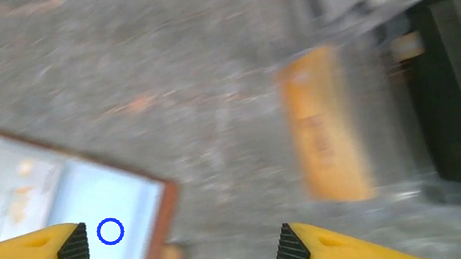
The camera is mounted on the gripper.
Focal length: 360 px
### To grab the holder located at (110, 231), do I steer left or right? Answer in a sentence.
That's left.

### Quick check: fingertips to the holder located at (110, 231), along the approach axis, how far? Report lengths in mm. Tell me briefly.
Roughly 114 mm.

